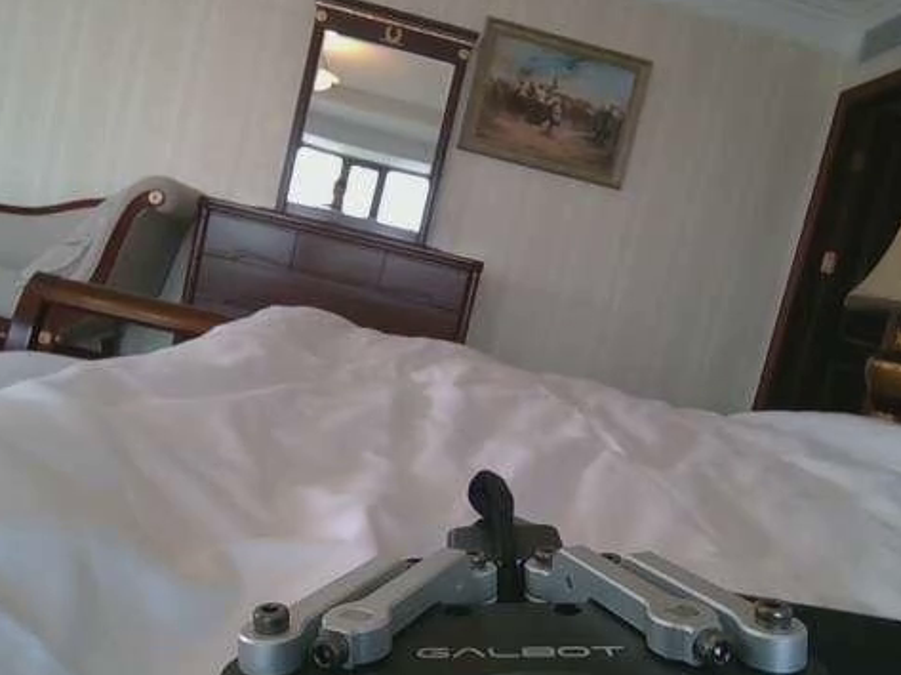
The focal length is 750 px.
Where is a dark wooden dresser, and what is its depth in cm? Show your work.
Position in the image: (256, 260)
Edges: (193, 251), (470, 303)
Size in pixels = √((470 − 193)² + (303 − 251)²) = 282 px
True size ≈ 112.9 cm
Depth = focal length × true size / size in pixels = 750 × 112.9 / 282 = 300.3 cm
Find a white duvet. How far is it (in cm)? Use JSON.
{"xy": [65, 538], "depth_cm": 24.6}
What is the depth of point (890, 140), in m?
3.513
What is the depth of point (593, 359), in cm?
371.6
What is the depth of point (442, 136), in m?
3.469
